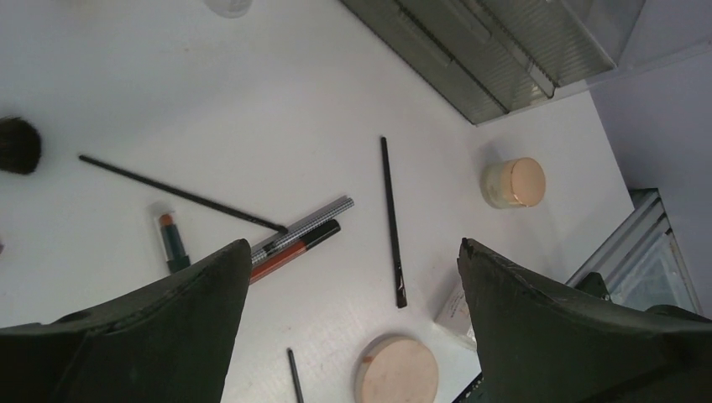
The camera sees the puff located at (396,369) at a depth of 355 millimetres.
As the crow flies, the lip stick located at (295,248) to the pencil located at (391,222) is 106 millimetres.
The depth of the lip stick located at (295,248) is 316 millimetres.
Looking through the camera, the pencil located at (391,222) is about 369 millimetres away.
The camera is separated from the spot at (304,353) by 326 millimetres.
